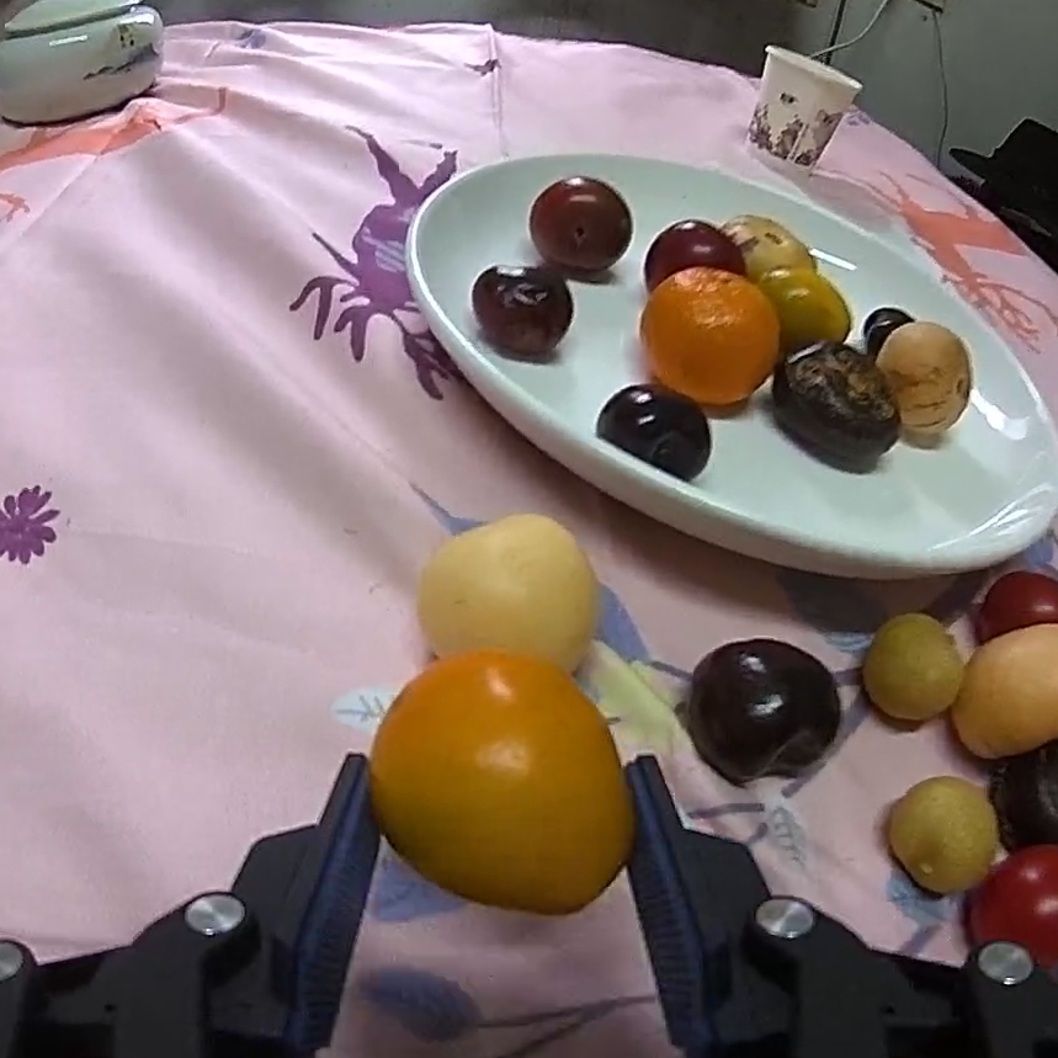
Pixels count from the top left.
In reality, the larger of the orange at (494, 767) and the paper cup is the paper cup.
from the camera's view, the white plate at (966, 501) is, relative to the orange at (494, 767), on the right.
If the paper cup were picked up and set down at the orange at (494, 767), it would have traveled across the image to the left.
Vertical direction of the orange at (494, 767) from the white plate at (966, 501) in the frame: down
Along the camera's depth axis, the orange at (494, 767) relative to the paper cup is closer.
